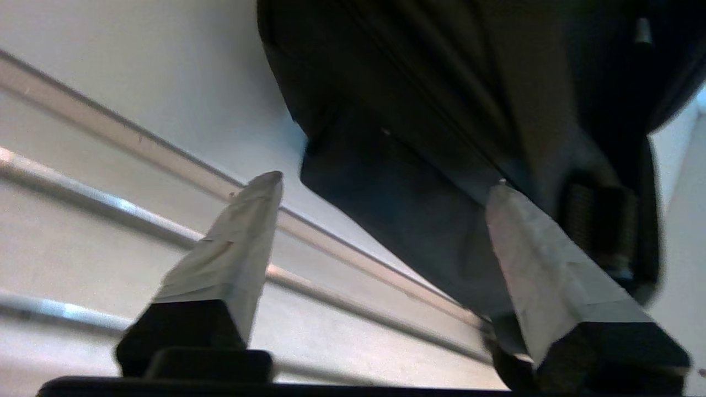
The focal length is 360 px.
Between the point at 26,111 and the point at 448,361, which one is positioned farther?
the point at 448,361

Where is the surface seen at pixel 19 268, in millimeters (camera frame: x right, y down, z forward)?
(-128, 25, 137)

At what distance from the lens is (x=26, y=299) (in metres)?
0.140

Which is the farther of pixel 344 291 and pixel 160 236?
pixel 344 291

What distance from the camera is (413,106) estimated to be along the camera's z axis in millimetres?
114

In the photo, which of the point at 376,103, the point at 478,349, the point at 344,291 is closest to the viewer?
the point at 376,103

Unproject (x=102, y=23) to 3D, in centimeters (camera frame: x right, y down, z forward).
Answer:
(-9.7, -7.0, 13.8)

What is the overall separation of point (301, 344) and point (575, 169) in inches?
6.97

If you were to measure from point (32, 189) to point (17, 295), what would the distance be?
0.137ft

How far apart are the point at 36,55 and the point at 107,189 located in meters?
0.053

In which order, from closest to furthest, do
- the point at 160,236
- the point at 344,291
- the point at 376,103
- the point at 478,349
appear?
the point at 376,103 → the point at 160,236 → the point at 344,291 → the point at 478,349

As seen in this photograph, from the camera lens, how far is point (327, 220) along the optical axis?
8.66 inches

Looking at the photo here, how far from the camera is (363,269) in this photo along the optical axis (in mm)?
248

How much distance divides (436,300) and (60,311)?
0.249 meters

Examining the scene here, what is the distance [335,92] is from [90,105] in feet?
0.328

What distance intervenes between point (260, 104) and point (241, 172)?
35 millimetres

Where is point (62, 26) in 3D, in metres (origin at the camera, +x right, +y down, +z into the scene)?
(-0.107, -0.065, 0.132)

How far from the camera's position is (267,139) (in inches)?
7.37

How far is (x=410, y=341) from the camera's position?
0.288 meters

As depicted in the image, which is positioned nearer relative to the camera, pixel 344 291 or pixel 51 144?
pixel 51 144

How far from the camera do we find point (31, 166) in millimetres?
133

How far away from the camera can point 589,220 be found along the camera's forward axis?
0.138 meters

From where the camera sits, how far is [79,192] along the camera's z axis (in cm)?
14.4
